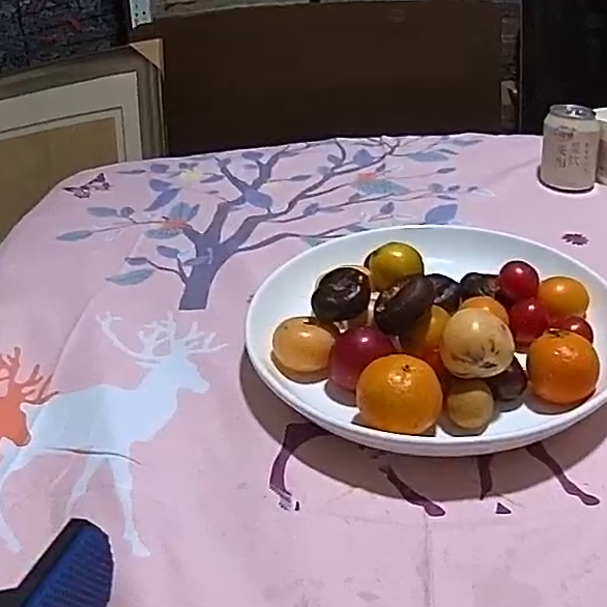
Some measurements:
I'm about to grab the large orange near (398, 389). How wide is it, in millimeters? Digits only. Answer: 47
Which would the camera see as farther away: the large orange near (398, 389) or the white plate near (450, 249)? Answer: white plate
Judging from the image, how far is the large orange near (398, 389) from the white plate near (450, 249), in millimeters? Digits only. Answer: 213
